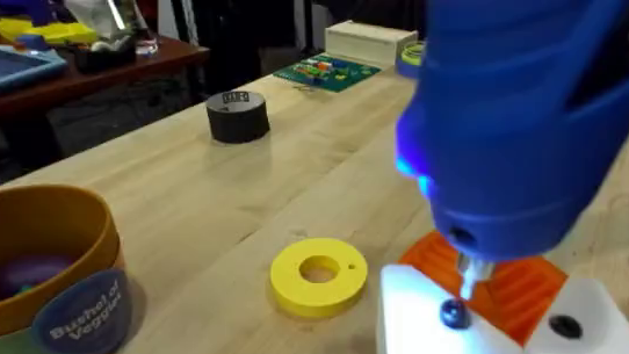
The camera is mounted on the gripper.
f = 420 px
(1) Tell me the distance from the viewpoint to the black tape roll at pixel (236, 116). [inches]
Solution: 23.4 in
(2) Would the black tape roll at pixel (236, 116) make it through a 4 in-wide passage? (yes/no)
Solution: Yes
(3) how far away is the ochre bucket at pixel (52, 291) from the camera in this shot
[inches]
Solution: 10.1 in
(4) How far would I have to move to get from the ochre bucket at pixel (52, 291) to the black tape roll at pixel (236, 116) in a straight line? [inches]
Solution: 15.1 in
